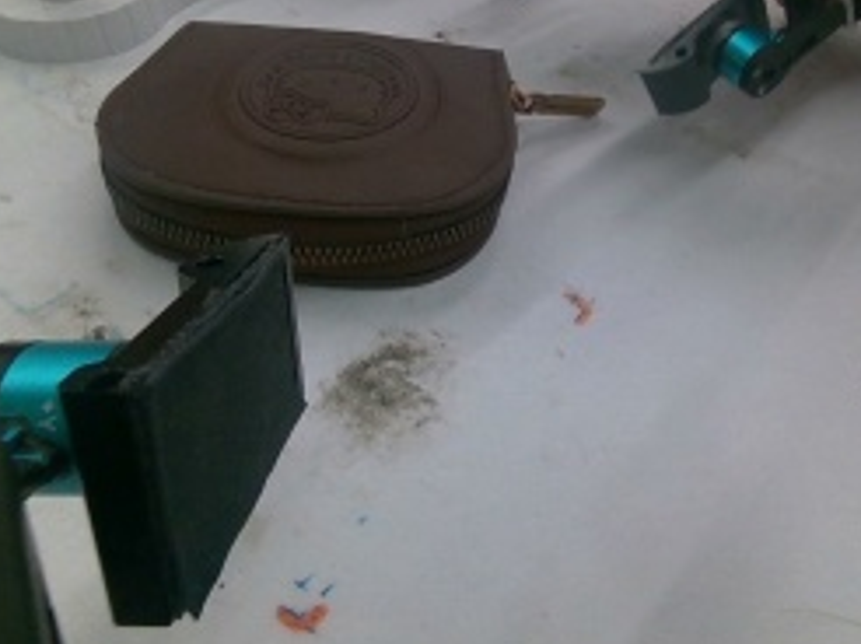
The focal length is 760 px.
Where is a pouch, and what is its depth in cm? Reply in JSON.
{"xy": [320, 138], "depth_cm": 19.5}
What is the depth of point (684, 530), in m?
0.161
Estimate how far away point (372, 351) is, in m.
0.185
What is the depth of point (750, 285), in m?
0.212
